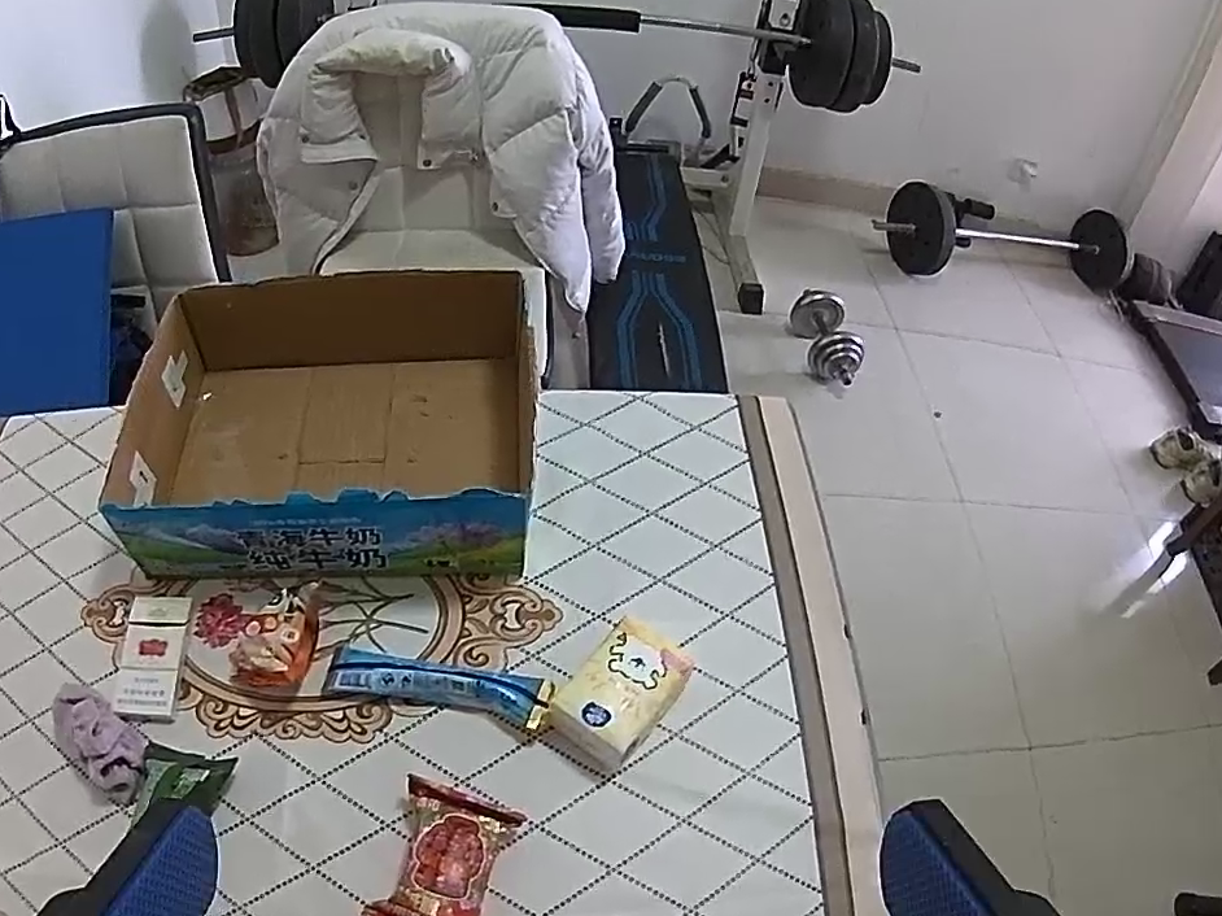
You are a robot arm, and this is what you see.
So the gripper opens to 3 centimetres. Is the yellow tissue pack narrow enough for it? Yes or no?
no
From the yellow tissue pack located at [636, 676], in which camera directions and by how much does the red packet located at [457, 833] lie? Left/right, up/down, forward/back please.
left 12.3 centimetres, then down 10.1 centimetres, then back 4.5 centimetres
